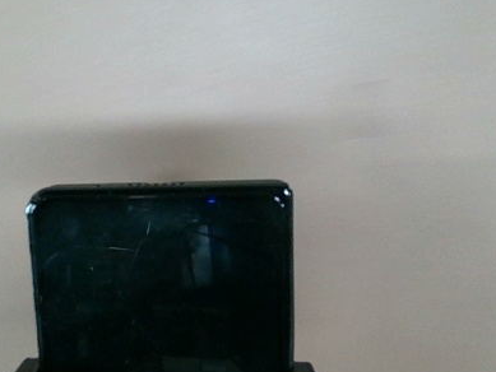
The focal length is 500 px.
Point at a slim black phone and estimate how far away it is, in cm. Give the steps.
Position in the image: (165, 296)
Edges: (39, 339), (292, 336)
Apparent span = √((292 - 39)² + (339 - 336)²) = 253 px
Physical span ≈ 6.9 cm
Distance from the camera = focal length · physical span / apparent span = 500 · 6.9 / 253 = 13.6 cm
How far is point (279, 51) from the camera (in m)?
0.249
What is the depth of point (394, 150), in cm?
26.0
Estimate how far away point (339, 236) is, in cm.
27.0
